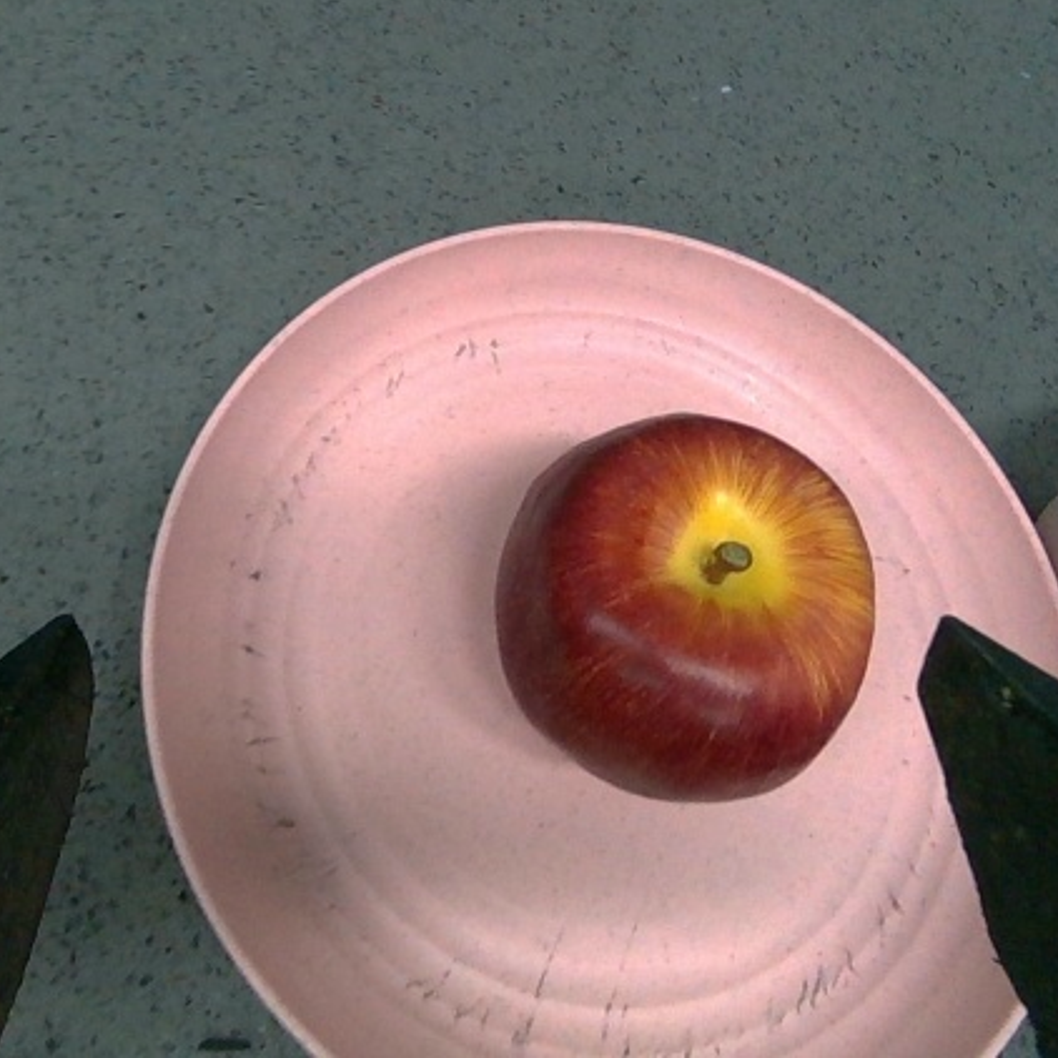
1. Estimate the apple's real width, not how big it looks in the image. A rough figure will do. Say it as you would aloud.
Three inches.
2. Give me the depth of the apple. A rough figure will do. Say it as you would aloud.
Seven inches.
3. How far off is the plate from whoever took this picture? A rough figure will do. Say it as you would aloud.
Nine inches.
